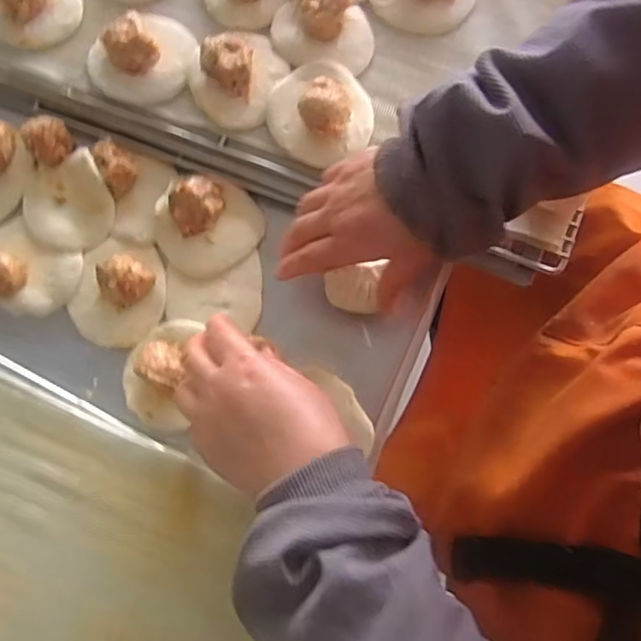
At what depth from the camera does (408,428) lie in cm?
68.9

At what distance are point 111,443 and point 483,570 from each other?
0.302 metres

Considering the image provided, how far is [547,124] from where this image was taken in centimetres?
31.9

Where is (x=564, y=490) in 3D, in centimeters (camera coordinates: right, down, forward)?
(17.6, 12.2, 43.6)

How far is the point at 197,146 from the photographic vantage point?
520 mm

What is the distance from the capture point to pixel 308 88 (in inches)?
19.76

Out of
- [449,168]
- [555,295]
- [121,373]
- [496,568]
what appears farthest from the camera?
[555,295]

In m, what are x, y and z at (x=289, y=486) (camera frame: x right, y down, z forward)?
(-0.017, 0.089, 0.325)

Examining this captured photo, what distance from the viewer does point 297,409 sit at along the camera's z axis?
34.5 centimetres

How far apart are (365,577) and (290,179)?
0.331 metres

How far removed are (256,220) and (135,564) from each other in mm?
285

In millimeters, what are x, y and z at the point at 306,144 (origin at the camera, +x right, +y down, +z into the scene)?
(-12, -145, 501)

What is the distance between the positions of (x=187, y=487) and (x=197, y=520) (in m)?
0.023

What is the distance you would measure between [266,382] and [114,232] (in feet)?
0.828

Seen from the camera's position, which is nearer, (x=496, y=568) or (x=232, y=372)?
(x=232, y=372)

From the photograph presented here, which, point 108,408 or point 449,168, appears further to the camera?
point 108,408

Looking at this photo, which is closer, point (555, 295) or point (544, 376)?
point (544, 376)

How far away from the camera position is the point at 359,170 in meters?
0.402

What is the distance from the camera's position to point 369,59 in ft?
1.731

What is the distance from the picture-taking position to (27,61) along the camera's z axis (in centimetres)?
53.8

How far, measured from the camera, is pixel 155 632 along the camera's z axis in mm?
394

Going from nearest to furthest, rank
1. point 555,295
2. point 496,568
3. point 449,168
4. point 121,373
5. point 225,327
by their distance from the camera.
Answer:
1. point 449,168
2. point 225,327
3. point 496,568
4. point 121,373
5. point 555,295

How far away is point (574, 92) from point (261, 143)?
0.269 m
